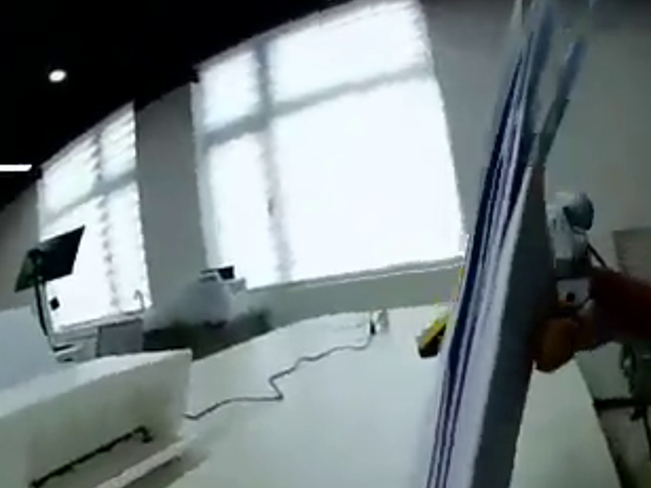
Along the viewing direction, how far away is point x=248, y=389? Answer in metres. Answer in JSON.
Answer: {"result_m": 0.938}
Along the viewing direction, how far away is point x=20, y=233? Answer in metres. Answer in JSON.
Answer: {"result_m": 4.291}
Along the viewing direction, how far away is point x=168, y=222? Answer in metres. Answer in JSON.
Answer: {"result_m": 3.221}
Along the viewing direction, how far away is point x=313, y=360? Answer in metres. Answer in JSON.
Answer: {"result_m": 1.156}
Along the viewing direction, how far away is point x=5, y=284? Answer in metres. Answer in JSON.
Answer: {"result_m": 4.446}
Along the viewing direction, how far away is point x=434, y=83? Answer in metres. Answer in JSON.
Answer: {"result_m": 2.489}
